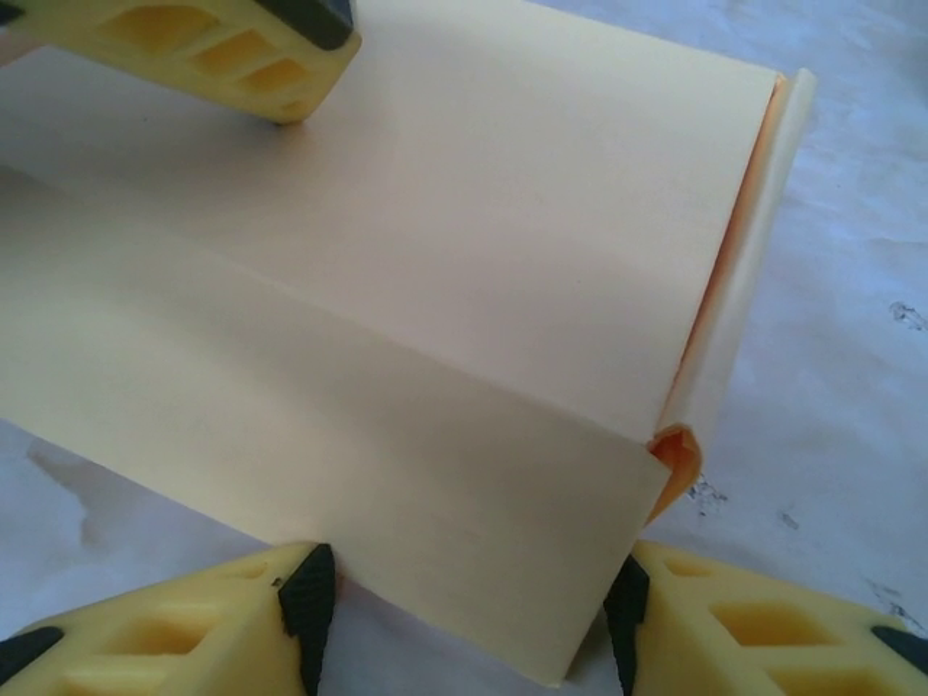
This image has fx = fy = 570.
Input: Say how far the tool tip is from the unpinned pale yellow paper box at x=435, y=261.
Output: About 5.0 centimetres straight-line.
